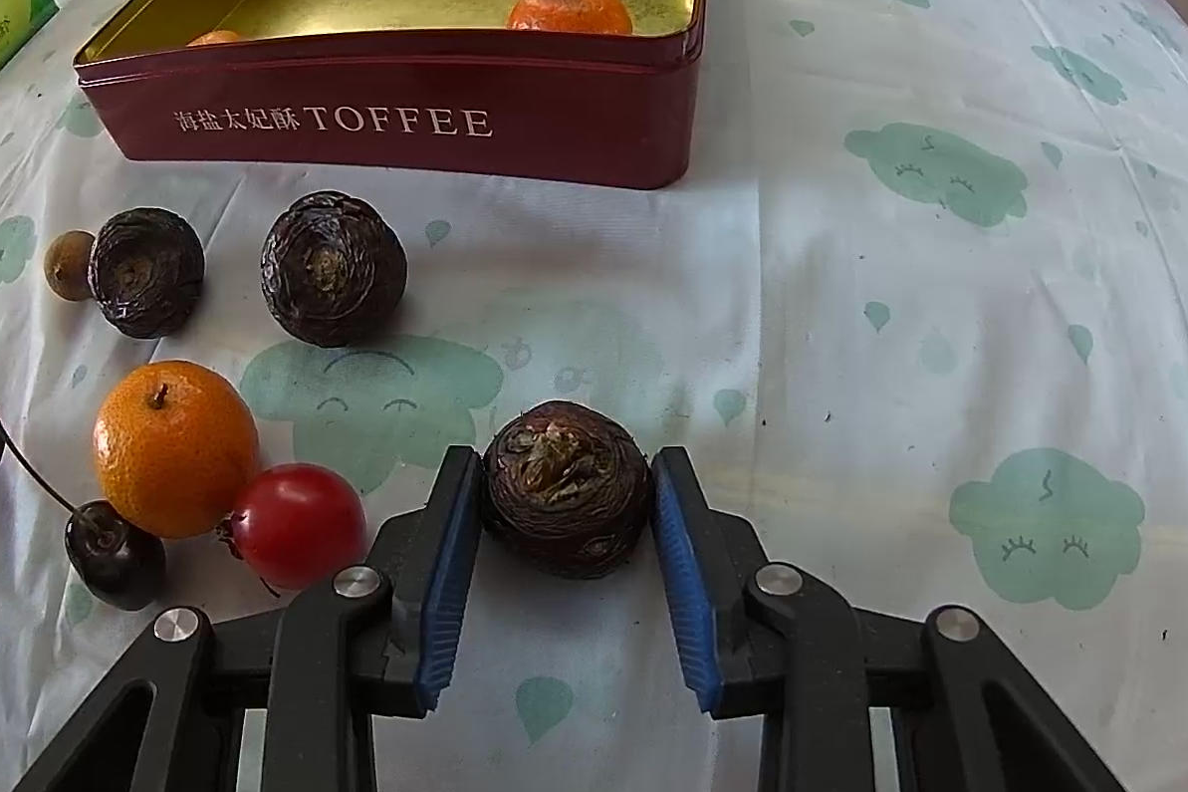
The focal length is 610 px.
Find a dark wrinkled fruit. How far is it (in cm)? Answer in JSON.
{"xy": [569, 515], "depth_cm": 10.7}
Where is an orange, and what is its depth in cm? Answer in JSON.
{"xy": [569, 7], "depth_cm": 17.8}
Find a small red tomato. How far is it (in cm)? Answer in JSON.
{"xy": [297, 525], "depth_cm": 10.6}
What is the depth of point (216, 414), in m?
0.12
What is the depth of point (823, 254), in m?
0.16
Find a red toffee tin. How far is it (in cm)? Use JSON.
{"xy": [389, 122], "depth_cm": 17.0}
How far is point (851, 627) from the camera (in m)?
0.07
